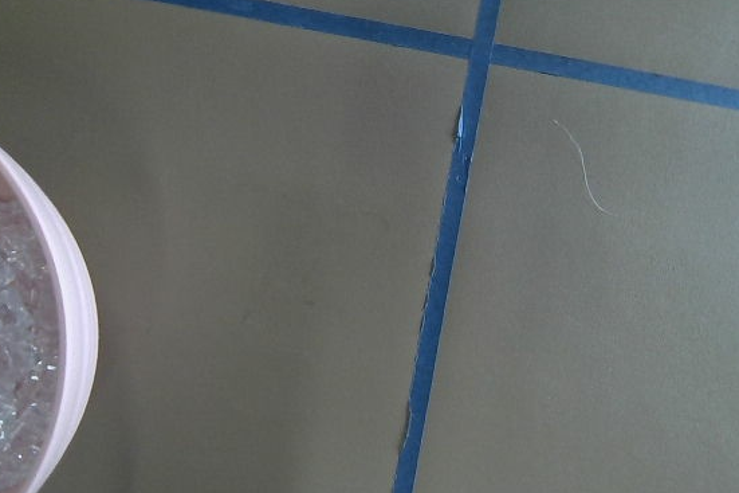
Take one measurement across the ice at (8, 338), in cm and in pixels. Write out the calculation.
Physical size ≈ 12.3 cm
Edge pixels: (8, 203), (8, 486)
Size in pixels = 486 − 203 = 283 px
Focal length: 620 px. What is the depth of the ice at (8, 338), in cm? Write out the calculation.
Distance = focal length × physical size / size in pixels = 620 × 12.3 / 283 = 26.9 cm
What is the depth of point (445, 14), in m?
0.308
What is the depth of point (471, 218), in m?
0.312
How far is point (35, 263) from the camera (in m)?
0.272
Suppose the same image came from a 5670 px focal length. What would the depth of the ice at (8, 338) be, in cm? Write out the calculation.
Distance = focal length × physical size / size in pixels = 5670 × 12.3 / 283 = 246.4 cm
